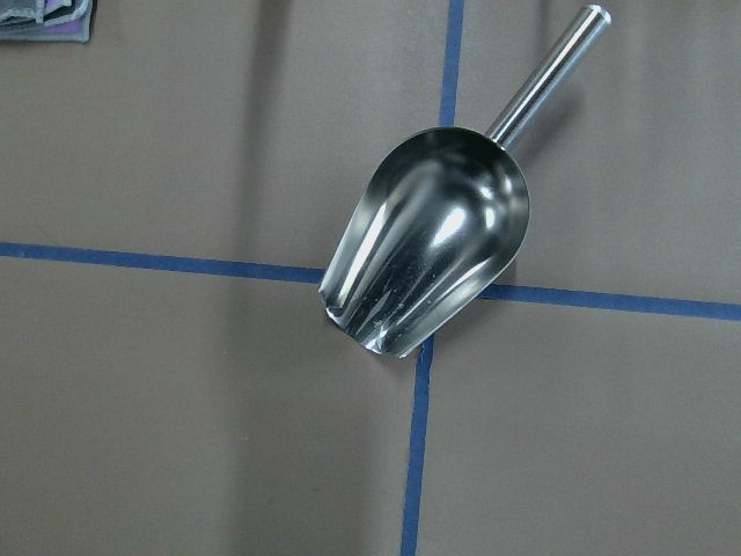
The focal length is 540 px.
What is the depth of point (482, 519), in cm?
33.9
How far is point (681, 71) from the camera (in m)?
0.349
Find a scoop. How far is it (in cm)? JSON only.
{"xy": [438, 225], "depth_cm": 32.8}
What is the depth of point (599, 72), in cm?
35.4
